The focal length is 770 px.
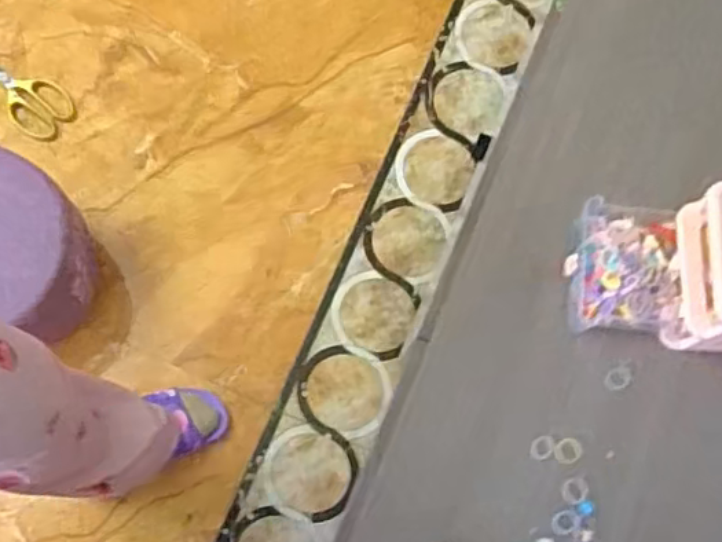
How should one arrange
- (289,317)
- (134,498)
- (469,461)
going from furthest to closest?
(289,317) → (134,498) → (469,461)

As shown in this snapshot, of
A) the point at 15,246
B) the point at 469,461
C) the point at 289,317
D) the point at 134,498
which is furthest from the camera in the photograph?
the point at 289,317

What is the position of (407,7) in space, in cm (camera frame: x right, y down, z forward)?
(7.7, -45.3, 140.4)

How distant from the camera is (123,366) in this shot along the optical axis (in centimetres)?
115.5

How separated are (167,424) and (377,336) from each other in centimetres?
35.3

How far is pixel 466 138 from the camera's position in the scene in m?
1.325

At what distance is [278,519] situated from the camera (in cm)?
112.1

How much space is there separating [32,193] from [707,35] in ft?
2.707

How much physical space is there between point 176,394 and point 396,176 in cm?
50.7

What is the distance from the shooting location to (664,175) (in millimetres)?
832

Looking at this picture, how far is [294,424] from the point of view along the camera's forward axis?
1164 millimetres

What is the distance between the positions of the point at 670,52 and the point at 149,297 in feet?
2.584

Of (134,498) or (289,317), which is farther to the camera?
(289,317)

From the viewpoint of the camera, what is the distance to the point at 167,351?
46.24 inches

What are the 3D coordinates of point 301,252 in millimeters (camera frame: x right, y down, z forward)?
(-98, -28, 1250)

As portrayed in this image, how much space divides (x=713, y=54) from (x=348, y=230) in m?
0.569

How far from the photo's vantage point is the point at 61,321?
3.300 ft

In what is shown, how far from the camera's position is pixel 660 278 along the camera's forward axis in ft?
2.482

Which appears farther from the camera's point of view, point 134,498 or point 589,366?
point 134,498

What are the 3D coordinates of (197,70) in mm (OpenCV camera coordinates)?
(-280, -335, 1322)

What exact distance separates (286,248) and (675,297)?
64.9cm

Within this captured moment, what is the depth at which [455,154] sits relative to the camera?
1312 mm

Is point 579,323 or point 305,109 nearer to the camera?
point 579,323
